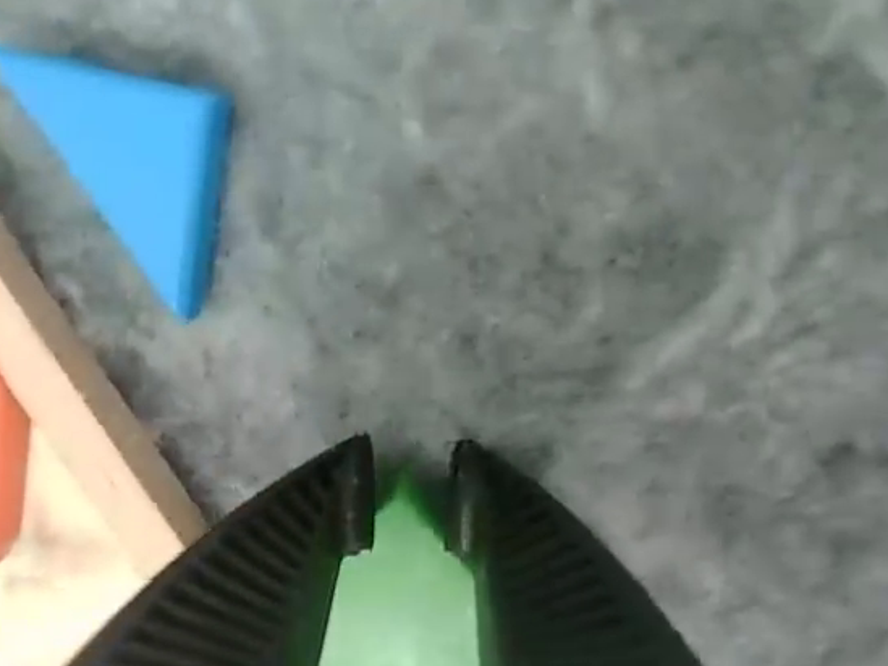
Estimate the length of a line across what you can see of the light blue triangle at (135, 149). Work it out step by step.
Real size ≈ 2.5 cm
Edge pixels: (84, 188), (214, 92)
Apparent size = √((214 − 84)² + (188 − 92)²) = 162 px
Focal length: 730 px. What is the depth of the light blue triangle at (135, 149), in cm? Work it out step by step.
Distance from the camera = focal length × real size / apparent size = 730 × 2.5 / 162 = 11.3 cm
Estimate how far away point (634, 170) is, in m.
0.104
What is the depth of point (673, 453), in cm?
11.4
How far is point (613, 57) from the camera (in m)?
0.101
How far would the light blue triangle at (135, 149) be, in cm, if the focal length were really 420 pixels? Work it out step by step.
Distance from the camera = focal length × real size / apparent size = 420 × 2.5 / 162 = 6.5 cm
